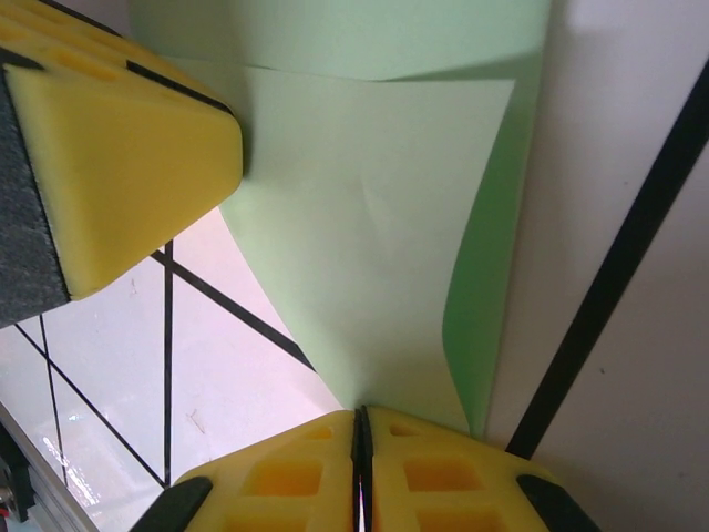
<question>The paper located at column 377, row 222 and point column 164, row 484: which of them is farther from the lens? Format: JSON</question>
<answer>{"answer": "point column 164, row 484"}</answer>
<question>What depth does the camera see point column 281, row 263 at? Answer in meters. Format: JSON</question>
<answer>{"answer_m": 0.096}</answer>
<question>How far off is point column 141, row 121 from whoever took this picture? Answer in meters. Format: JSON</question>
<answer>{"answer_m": 0.068}</answer>
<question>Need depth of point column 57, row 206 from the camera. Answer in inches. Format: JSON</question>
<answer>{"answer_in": 2.5}</answer>
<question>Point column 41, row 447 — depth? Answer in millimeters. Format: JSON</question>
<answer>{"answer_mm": 269}</answer>
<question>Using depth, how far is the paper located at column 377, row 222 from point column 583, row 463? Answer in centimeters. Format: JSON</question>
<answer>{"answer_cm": 5.2}</answer>
